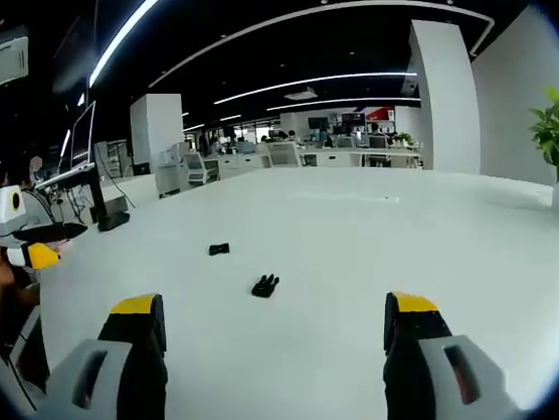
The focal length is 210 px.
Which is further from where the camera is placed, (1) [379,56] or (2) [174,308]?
(1) [379,56]

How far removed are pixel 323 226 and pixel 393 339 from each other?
309mm

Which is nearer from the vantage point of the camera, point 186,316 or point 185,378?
point 185,378

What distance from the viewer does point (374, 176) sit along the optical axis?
0.84 metres

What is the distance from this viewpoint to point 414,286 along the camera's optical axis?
0.18m

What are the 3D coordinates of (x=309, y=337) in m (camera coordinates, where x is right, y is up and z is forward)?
(0.024, -0.101, 0.145)

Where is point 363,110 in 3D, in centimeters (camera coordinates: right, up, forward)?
(216.8, 254.4, 472.6)

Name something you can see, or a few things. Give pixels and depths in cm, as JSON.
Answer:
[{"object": "table", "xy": [378, 257], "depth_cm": 25.0}]

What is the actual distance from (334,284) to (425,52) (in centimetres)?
334.6

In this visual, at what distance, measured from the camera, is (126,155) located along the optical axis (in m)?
4.51

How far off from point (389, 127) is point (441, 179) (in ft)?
15.72

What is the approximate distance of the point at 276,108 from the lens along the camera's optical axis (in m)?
5.12

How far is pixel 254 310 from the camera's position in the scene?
0.18 m

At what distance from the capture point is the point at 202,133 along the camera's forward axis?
539.2 centimetres

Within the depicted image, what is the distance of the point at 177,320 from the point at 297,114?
18.464ft

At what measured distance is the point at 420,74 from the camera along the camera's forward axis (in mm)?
2073

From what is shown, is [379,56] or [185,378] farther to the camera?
[379,56]

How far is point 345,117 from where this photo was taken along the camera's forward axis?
193.91 inches
